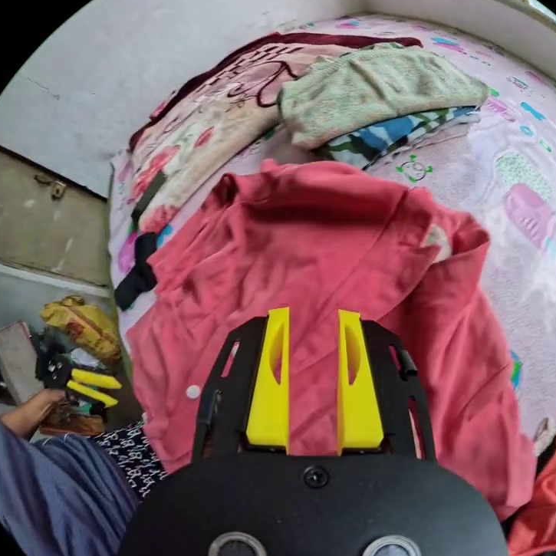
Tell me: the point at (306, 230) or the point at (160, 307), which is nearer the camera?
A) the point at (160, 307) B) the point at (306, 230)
B) the point at (306, 230)

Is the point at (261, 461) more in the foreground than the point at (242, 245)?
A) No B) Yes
B) Yes

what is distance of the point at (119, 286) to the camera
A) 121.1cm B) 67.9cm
B) 67.9cm

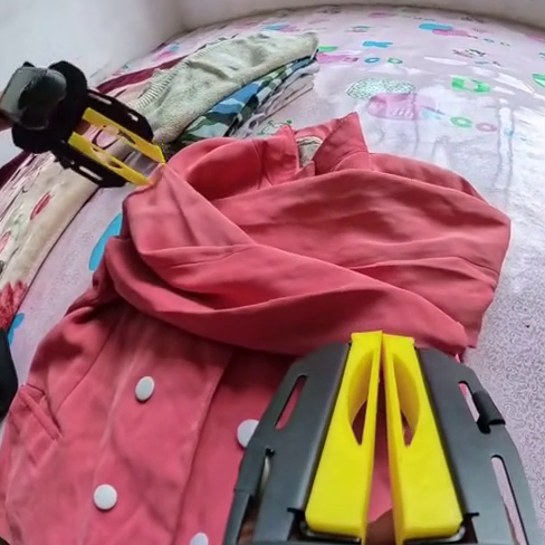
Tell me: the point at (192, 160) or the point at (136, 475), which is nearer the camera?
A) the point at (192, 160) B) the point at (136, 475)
B) the point at (136, 475)

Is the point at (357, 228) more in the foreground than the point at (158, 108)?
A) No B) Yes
B) Yes

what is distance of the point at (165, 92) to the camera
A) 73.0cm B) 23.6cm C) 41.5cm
A) 73.0cm

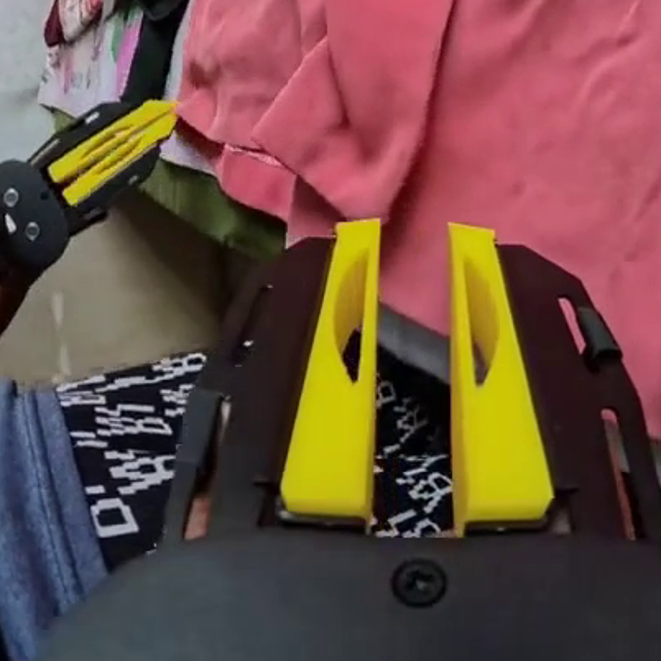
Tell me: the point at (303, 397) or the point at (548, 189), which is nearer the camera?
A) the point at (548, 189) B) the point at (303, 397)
B) the point at (303, 397)

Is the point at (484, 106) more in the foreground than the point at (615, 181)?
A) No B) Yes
A) No

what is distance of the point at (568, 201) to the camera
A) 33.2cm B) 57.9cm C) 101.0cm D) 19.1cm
D) 19.1cm

